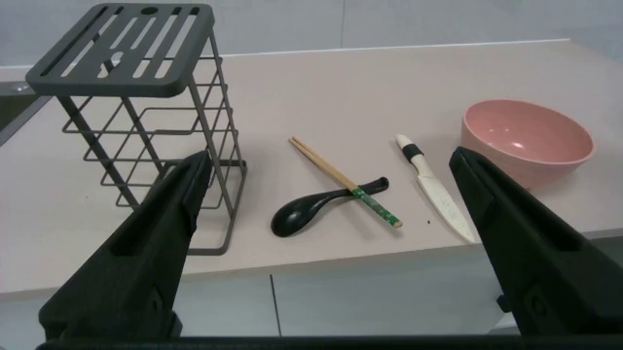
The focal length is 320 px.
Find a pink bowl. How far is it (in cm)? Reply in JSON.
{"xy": [526, 136], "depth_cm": 44.9}
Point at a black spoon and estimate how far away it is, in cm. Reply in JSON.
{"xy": [318, 207], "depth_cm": 36.4}
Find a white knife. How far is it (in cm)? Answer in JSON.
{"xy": [434, 187], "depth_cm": 40.5}
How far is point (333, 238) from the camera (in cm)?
35.5
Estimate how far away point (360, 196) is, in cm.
37.4
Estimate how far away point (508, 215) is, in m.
0.094
